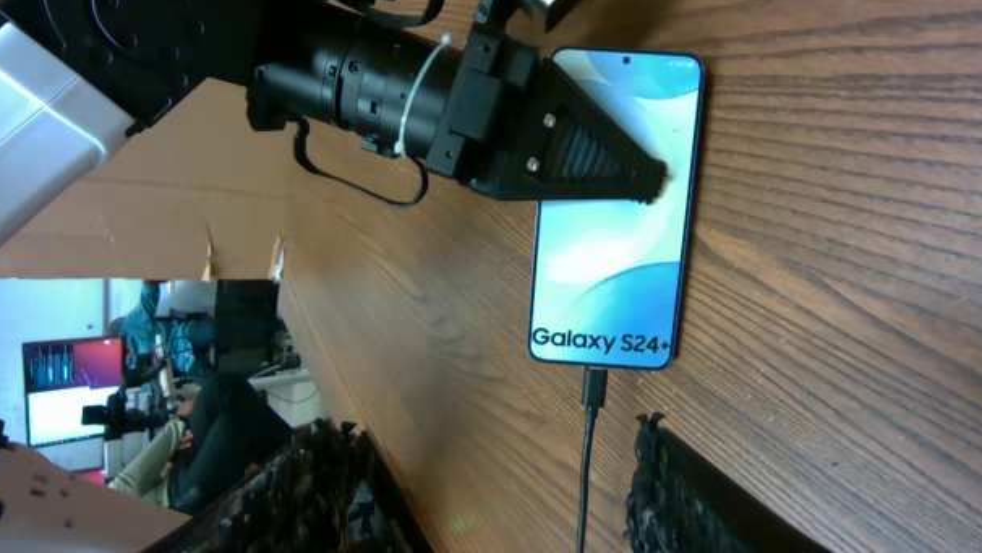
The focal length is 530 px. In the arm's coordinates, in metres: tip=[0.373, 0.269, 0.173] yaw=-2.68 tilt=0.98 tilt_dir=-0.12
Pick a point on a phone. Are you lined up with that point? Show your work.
Phone: at (610, 263)
Spot straight below the gripper: (854, 359)
Gap right in the image ≈ -0.101 m
Gap up in the image ≈ 0.040 m
Image right, in the arm's axes = (cos(yaw), sin(yaw)) = (cos(-2.68), sin(-2.68)) = (-0.895, -0.445)
Image up, in the arm's axes = (-sin(yaw), cos(yaw)) = (0.445, -0.895)
Move = gap right · image right + gap up · image up = -0.101 · (-0.895, -0.445) + 0.040 · (0.445, -0.895) = (0.108, 0.009) m
Target = tip + move = (0.373, 0.269) + (0.108, 0.009) = (0.481, 0.278) m
Distance to move = √(0.108² + 0.009²) = 0.108 m
Lined up (within 0.02 m)? 0.108 ≥ 0.02, so no
